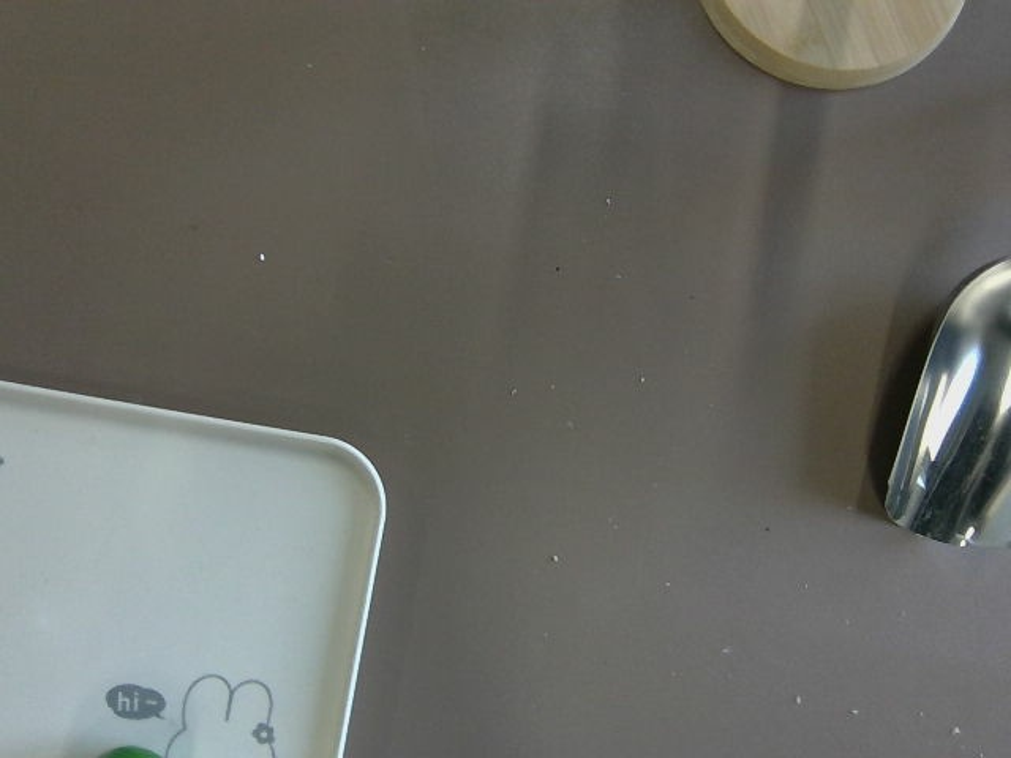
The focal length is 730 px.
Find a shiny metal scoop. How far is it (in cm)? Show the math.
Location: (950, 482)
Endpoints: (947, 308), (947, 542)
Apparent size = 542 - 308 = 234 px
True size ≈ 11.5 cm
Distance from the camera = focal length · true size / apparent size = 730 · 11.5 / 234 = 35.9 cm
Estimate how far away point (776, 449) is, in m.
0.370
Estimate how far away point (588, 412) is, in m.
0.368
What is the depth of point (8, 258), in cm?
36.6
